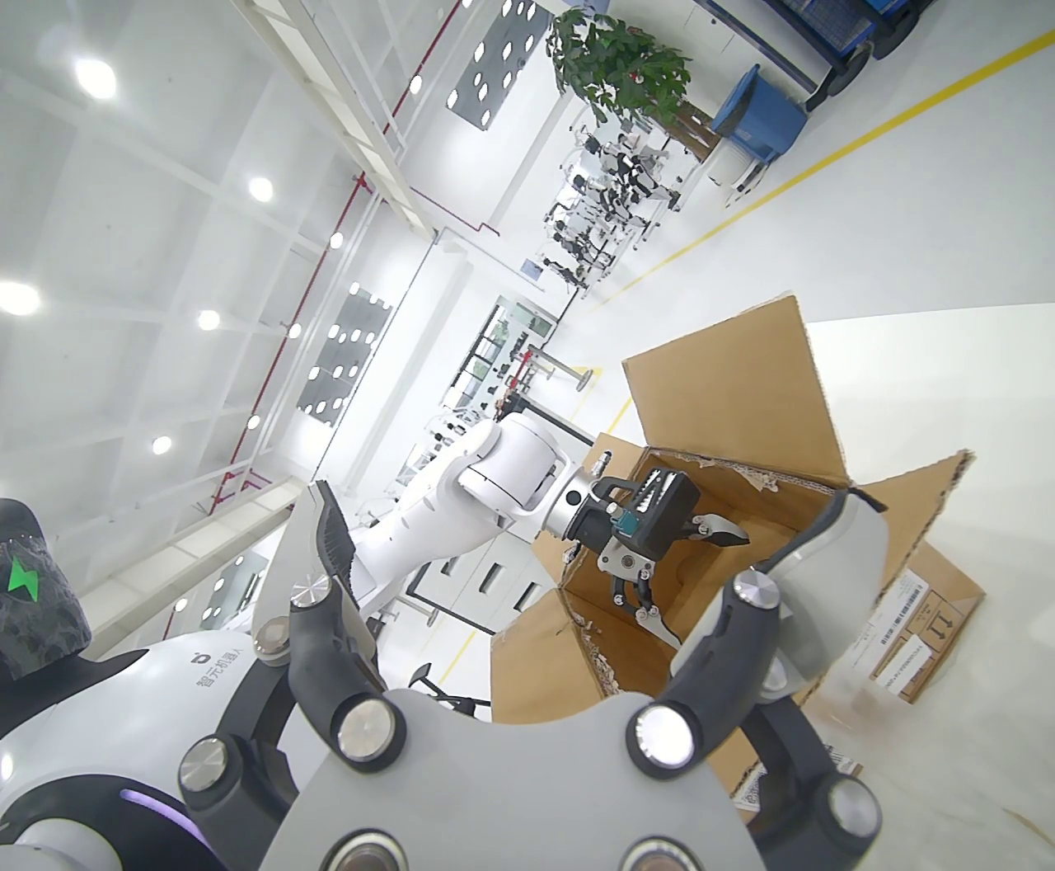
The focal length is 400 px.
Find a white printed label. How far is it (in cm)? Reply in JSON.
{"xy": [913, 654], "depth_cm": 28.6}
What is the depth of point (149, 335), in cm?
276.7
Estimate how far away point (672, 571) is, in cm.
54.6
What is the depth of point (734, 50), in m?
2.880
